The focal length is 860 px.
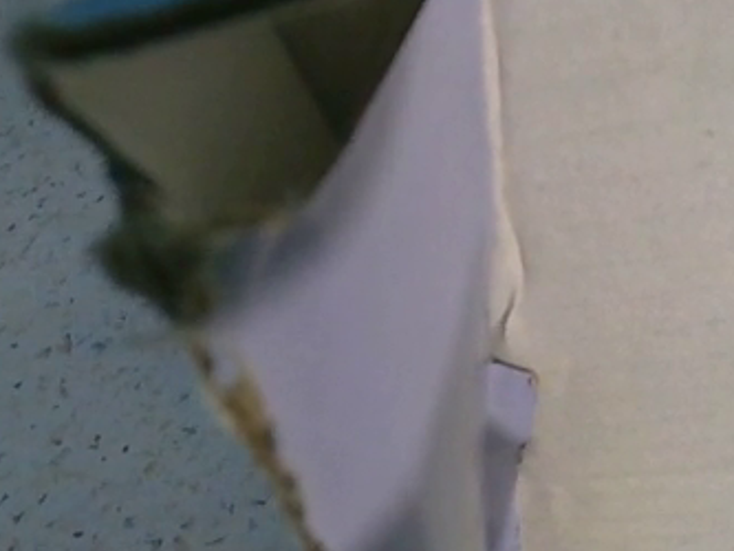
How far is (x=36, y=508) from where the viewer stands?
18.9 centimetres

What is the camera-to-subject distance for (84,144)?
0.265 metres

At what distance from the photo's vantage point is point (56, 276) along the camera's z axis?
233 mm

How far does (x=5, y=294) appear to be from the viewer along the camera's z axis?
0.768 feet

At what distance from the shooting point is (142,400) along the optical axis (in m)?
0.199

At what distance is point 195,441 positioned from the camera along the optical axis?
0.615 ft

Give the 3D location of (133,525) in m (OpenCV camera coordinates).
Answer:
(-0.048, 0.051, 0.179)

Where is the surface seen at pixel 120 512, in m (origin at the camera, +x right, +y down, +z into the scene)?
(-0.051, 0.049, 0.182)

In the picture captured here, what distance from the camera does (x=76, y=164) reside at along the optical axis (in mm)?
260

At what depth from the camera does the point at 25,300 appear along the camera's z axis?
23.0 cm

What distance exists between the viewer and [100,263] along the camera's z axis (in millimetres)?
231
